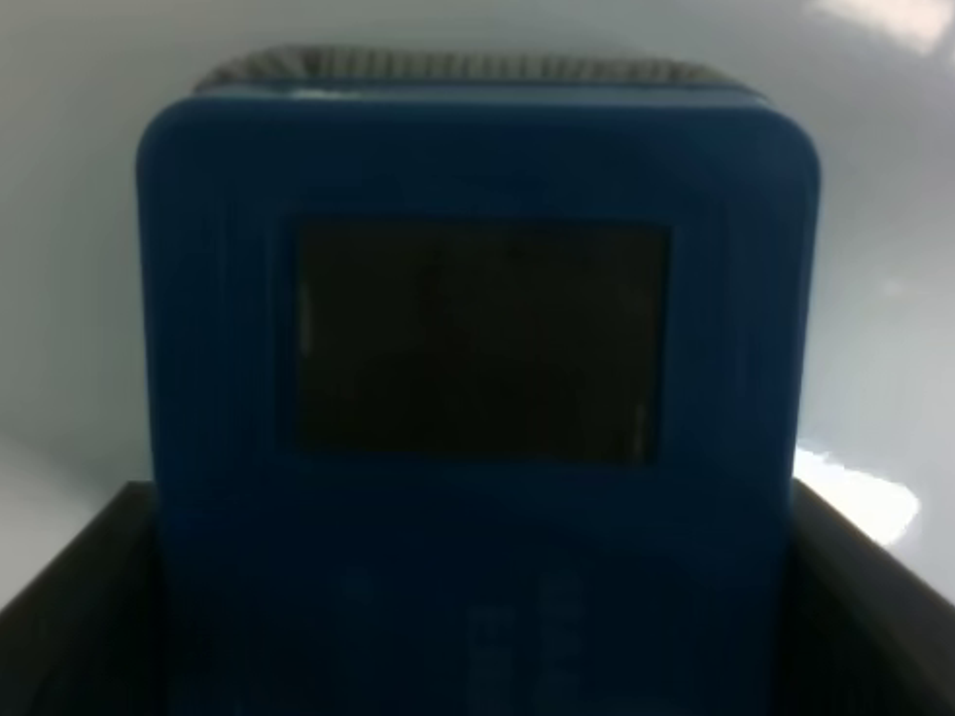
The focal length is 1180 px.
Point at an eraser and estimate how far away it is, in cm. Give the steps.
Location: (473, 318)
Edges: (152, 421), (794, 421)
Span in the image = 794 - 152 = 642 px
Real span ≈ 5.2 cm
Depth = focal length × real span / span in the image = 1180 × 5.2 / 642 = 9.6 cm
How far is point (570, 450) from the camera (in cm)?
9.7
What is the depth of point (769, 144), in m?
0.09
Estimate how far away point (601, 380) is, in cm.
9.6
